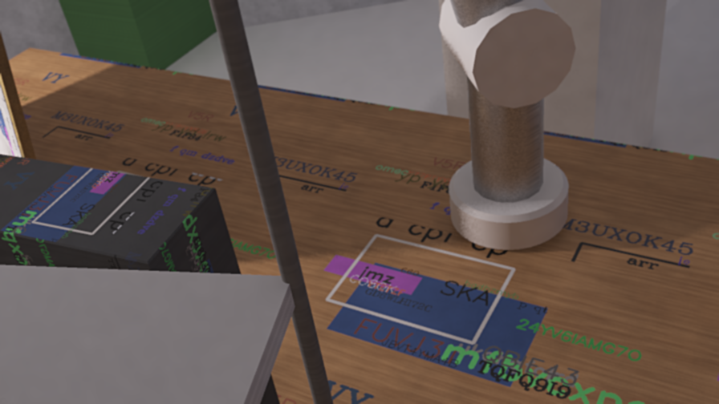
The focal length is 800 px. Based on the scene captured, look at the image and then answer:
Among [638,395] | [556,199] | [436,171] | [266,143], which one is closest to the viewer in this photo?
[266,143]

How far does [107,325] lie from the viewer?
0.291 metres

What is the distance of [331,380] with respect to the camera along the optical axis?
1.779 feet

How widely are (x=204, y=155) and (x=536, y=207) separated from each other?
34.9 cm

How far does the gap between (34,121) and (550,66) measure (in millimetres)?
615

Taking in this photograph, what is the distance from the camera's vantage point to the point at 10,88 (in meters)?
0.581

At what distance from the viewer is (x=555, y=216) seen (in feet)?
2.008

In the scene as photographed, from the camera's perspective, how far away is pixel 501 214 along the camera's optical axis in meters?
0.604

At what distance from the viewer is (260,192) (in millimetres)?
272

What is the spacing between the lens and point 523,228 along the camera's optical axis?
60.5 cm

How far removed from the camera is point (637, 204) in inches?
25.47

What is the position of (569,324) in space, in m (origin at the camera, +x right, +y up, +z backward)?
(0.146, -0.085, -0.554)

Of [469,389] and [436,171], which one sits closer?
[469,389]

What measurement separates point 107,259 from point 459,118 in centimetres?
48.7

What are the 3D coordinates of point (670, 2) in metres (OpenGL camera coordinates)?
(0.979, 0.628, -2.507)

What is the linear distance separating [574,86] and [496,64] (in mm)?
848

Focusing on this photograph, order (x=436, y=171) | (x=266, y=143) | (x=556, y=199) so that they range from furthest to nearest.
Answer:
(x=436, y=171) → (x=556, y=199) → (x=266, y=143)

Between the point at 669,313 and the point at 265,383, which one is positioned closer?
the point at 265,383

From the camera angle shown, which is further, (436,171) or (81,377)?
(436,171)

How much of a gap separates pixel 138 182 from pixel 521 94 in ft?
0.890

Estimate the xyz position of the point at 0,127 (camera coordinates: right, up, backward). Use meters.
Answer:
(-0.294, 0.061, -0.651)

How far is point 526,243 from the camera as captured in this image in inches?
24.17

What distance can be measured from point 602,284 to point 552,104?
83.3cm
